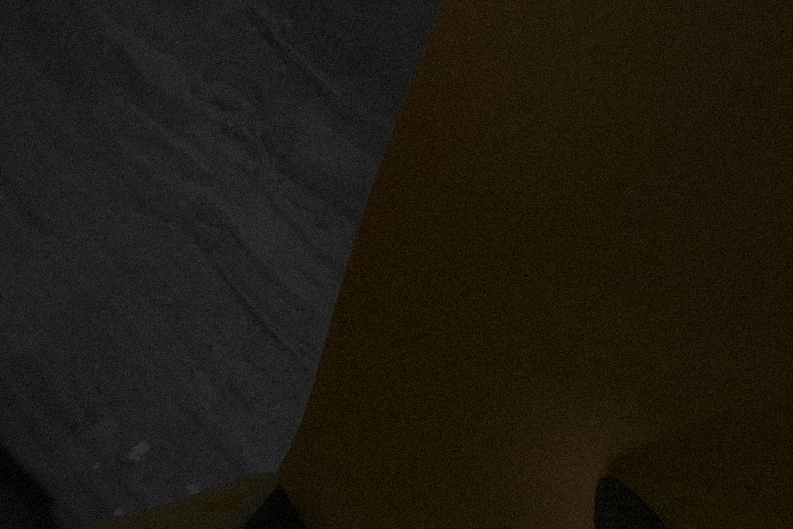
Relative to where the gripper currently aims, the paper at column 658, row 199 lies 1 inch to the right and 2 inches up.
